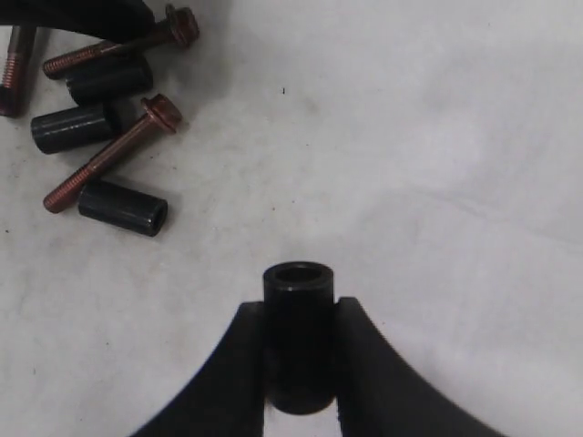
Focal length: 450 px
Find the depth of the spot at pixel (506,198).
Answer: 0.190 meters.
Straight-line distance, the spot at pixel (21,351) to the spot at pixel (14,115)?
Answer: 0.101 meters.
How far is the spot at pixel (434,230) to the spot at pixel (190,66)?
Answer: 0.127 meters.
